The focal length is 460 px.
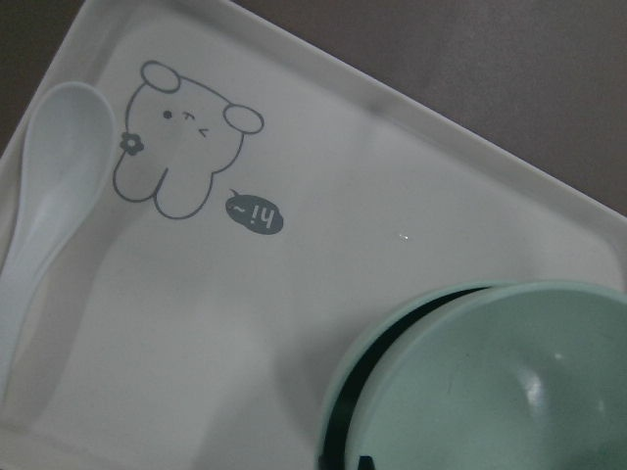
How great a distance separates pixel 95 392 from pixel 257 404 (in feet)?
0.234

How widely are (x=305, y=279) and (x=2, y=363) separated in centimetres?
12.9

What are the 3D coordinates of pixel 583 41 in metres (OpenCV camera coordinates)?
(0.145, -0.106, 0.244)

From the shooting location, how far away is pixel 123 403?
7.97 inches

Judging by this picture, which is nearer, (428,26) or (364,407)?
(364,407)

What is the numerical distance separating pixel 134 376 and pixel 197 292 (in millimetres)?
46

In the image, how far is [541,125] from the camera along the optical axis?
0.785 feet

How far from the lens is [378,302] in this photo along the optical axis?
22.2cm

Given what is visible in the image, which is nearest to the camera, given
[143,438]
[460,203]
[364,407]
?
[364,407]

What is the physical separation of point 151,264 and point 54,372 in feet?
0.202

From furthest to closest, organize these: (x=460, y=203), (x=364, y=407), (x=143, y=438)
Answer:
1. (x=460, y=203)
2. (x=143, y=438)
3. (x=364, y=407)

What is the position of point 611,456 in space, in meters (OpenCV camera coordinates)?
(0.123, 0.090, 0.186)

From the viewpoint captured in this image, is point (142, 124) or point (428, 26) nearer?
point (142, 124)

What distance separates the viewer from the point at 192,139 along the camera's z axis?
0.683ft

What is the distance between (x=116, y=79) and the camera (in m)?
0.203

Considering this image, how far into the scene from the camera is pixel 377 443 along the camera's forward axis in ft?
0.581

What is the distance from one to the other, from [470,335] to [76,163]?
17.6 centimetres

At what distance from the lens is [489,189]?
231 millimetres

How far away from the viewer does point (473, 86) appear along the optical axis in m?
0.233

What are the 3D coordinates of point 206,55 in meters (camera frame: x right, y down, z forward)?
(-0.050, -0.084, 0.210)

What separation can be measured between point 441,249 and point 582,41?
0.455ft

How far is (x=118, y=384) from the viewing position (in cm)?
20.2

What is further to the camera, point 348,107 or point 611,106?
point 611,106
